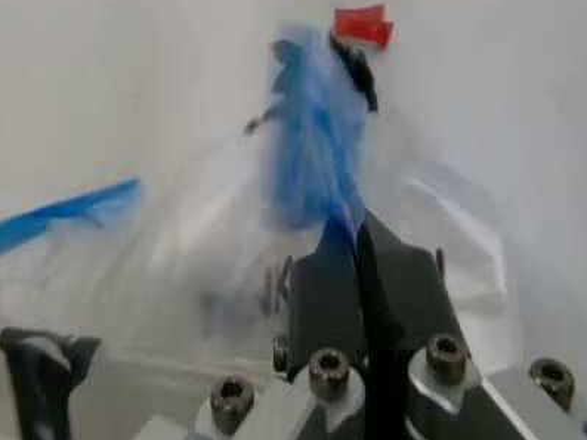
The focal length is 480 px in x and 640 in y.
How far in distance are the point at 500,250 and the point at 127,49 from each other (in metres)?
0.461

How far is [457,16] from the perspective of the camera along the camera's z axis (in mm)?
425

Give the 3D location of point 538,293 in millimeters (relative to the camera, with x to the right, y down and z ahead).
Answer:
(197, 44, 380)

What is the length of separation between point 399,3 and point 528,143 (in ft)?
0.497

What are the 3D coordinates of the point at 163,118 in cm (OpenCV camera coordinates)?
(-15.1, -8.8, 56.4)

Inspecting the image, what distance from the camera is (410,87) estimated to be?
1.437 ft

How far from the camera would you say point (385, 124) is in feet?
1.462

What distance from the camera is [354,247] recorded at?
125 mm

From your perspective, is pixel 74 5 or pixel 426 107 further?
pixel 74 5

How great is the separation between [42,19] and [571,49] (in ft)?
2.124

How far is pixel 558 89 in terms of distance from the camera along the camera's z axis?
0.385 meters

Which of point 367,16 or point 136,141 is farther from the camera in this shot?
point 136,141

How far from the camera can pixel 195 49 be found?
55.0 centimetres

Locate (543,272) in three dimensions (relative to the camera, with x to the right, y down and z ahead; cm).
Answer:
(20.1, 3.2, 38.0)

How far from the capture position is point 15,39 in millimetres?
691

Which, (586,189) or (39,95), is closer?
(586,189)

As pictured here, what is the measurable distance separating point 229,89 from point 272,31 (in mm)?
66

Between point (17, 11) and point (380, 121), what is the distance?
0.560m

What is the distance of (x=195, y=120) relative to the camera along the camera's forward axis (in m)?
0.543

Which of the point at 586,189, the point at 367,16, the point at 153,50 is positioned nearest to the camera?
the point at 586,189

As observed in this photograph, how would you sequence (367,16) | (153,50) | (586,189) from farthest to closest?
(153,50), (367,16), (586,189)

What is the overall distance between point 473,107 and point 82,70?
0.487 meters

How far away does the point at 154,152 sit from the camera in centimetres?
56.6
